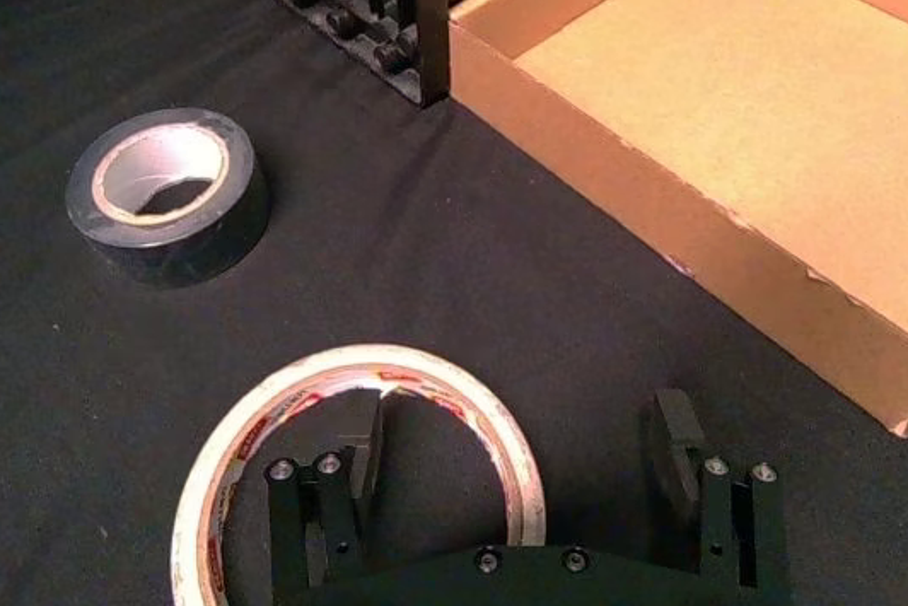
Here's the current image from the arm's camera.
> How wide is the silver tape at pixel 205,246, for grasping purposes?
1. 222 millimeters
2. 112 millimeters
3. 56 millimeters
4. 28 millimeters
3.
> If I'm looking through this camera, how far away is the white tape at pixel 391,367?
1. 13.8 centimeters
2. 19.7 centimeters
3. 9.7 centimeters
2.
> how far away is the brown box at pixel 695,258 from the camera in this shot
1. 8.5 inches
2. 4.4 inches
1.
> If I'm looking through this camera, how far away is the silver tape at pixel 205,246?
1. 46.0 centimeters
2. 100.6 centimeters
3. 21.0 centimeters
3.
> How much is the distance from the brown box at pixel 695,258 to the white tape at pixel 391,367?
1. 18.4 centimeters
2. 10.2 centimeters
2.
